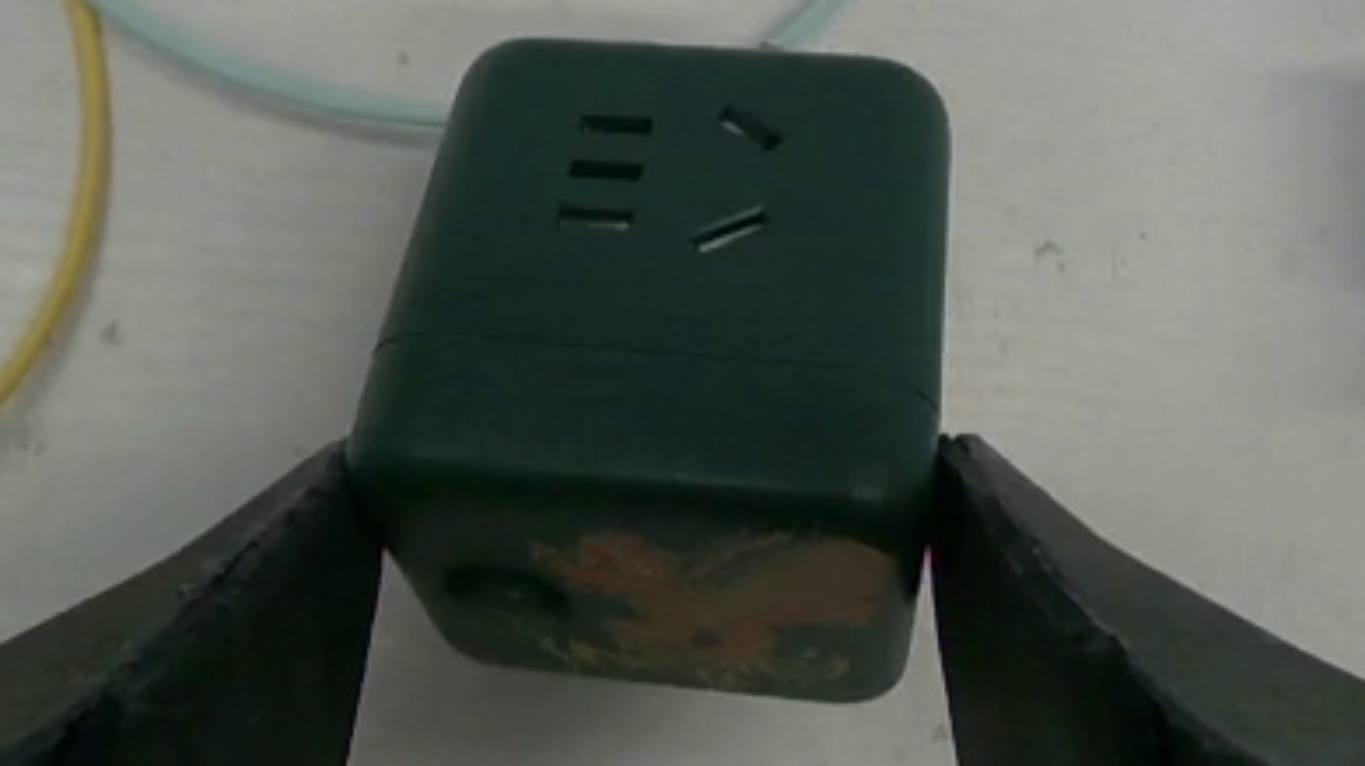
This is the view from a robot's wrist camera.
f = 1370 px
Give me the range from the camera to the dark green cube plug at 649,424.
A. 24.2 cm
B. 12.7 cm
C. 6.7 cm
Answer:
B.
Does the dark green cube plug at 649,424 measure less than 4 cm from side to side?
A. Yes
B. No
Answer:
B.
